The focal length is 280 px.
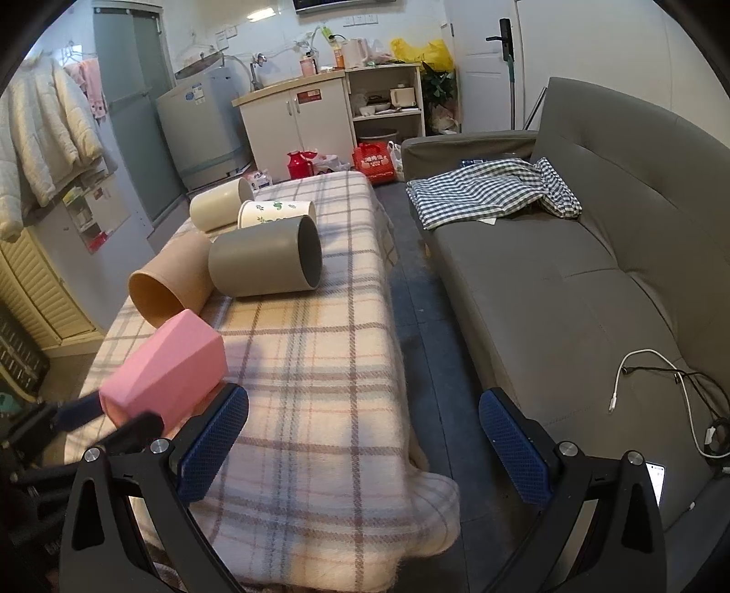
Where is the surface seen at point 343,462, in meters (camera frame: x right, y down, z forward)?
(-0.013, 0.097, 0.155)

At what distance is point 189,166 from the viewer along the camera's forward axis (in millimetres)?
1516

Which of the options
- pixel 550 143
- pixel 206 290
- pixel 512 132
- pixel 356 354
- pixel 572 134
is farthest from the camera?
pixel 512 132

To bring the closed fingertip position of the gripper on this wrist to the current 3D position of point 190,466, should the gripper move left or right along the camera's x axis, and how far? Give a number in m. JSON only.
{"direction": "left", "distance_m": 0.051}

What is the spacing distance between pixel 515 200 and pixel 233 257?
733mm

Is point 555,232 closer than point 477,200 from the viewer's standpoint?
Yes

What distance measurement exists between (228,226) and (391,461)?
1.420 ft

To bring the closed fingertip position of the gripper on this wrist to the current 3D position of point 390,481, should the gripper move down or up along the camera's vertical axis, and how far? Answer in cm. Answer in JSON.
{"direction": "down", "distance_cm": 6.7}

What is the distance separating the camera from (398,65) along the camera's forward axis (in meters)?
1.306

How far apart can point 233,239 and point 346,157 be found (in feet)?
5.742

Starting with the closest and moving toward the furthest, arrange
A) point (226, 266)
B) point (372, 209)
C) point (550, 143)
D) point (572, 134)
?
point (226, 266), point (372, 209), point (572, 134), point (550, 143)

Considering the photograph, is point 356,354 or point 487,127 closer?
point 356,354

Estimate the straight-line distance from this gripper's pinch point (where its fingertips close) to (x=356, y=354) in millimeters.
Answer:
83

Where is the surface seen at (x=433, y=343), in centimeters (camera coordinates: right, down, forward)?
(20.5, 11.1, 82.4)

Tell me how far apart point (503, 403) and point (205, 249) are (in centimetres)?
29.9

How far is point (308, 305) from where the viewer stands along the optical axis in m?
0.258

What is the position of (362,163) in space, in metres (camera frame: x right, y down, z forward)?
(-0.016, -0.895, 1.602)

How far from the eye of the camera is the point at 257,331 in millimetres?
245

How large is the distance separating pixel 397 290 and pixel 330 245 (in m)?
0.695

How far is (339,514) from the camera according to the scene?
13.1 centimetres

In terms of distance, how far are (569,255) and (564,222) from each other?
176 millimetres

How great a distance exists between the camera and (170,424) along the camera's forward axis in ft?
0.433

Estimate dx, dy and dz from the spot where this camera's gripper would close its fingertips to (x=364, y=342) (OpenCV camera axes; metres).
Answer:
(-0.002, -0.008, 0.090)

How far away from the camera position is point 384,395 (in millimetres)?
185

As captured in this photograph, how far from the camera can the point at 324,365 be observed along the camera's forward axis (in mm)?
209

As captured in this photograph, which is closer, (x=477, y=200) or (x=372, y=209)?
(x=372, y=209)

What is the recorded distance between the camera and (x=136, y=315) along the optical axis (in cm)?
29.6
